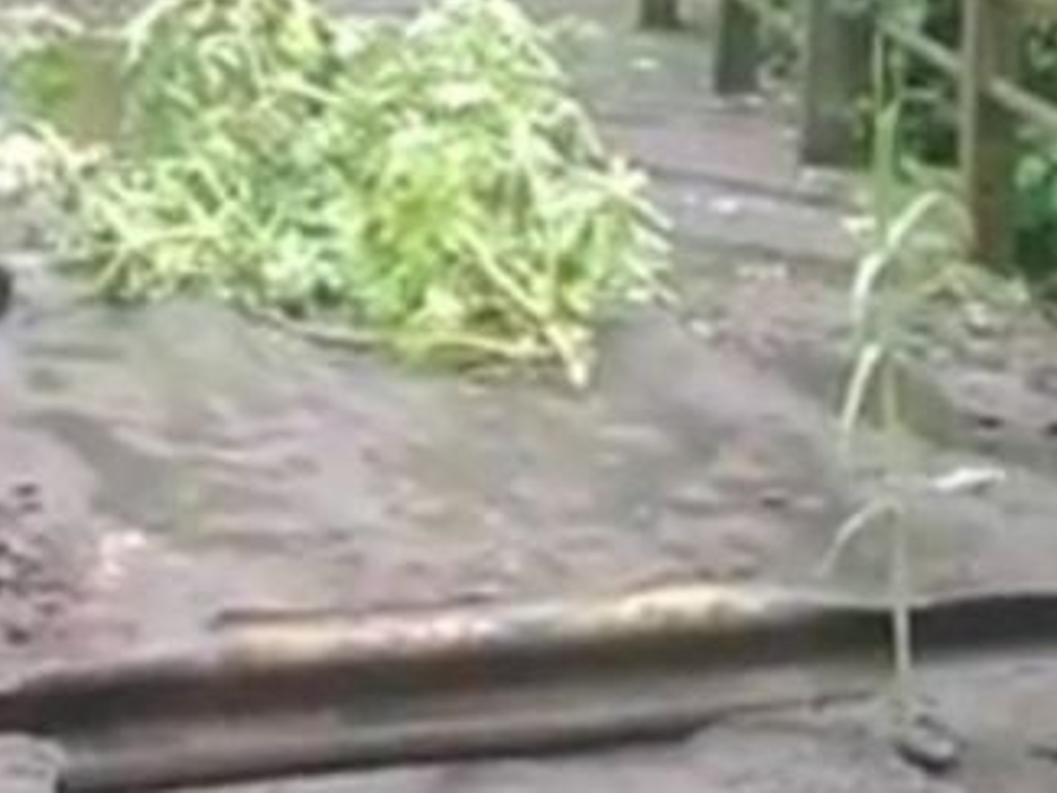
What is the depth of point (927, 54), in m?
11.195
